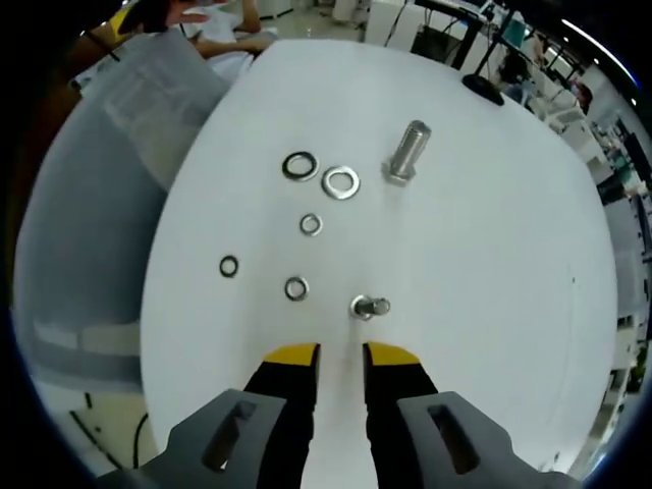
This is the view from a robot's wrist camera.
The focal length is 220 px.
Query: Tell me how wide the small washer seen at <333, 193> is.
Result: Roughly 0.034m.
Query: Along the viewing direction, how far away is the small washer seen at <333, 193>?
Result: Roughly 0.186m.
